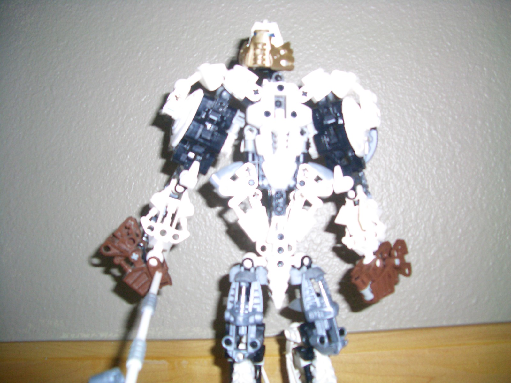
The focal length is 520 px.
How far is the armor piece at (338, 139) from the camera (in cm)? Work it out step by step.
Edge pixels: (322, 99), (350, 176)
Physical span ≈ 5.1 cm
Span in pixels = √((350 - 322)² + (176 - 99)²) = 82 px
Depth = focal length × physical span / span in pixels = 520 × 5.1 / 82 = 32.3 cm
